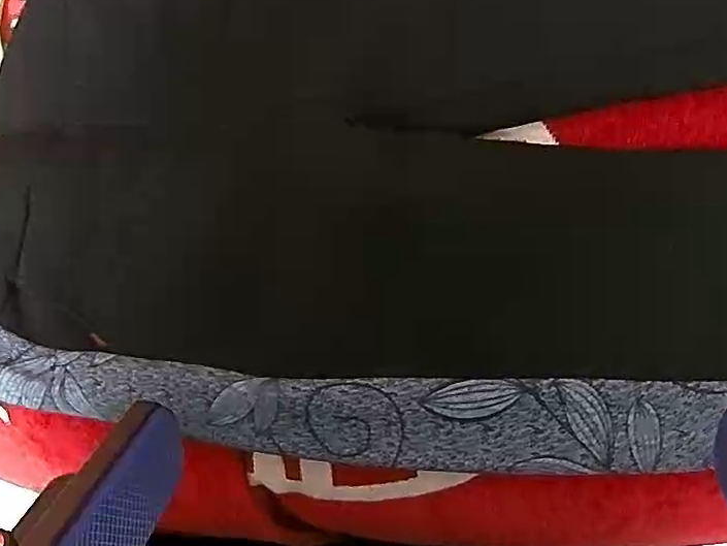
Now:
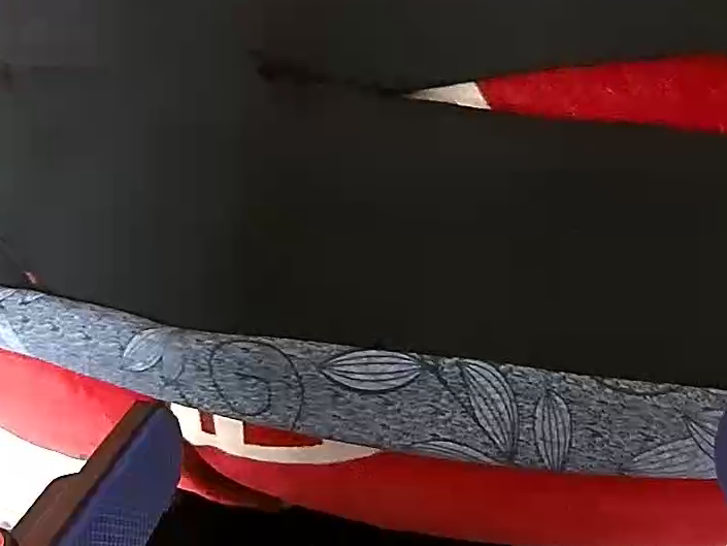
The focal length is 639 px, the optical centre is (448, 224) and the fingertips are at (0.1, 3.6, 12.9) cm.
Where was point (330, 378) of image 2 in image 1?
[431, 411]
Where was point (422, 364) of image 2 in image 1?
[520, 388]
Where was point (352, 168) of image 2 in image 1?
[430, 209]
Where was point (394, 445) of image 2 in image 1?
[496, 467]
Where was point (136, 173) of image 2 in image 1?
[209, 227]
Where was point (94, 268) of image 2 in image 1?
[169, 325]
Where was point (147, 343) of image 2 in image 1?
[237, 395]
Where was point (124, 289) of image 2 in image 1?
[204, 344]
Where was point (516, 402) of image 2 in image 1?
[609, 412]
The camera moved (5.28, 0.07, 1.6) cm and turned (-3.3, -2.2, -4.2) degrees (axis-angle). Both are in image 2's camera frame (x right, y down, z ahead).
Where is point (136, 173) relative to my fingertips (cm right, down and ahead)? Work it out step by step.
In image 1: (209, 227)
Lens distortion: too large to triangulate
Estimated depth ≈ 30.7 cm
Right of the camera ≈ -16.4 cm
Down from the camera ≈ -2.7 cm
Offset = (right, down, depth) - fingertips = (-16.4, -2.7, 30.7) - (0.1, 3.6, 12.9) = (-16.5, -6.3, 17.8) cm
If I closed now, would that point be between the fingertips? no
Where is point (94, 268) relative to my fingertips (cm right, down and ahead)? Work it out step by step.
In image 1: (169, 325)
Lens distortion: too large to triangulate
Estimated depth ≈ 30.1 cm
Right of the camera ≈ -18.8 cm
Down from the camera ≈ 2.3 cm
Offset = (right, down, depth) - fingertips = (-18.8, 2.3, 30.1) - (0.1, 3.6, 12.9) = (-18.9, -1.3, 17.2) cm
If I closed now, would that point be between the fingertips? no
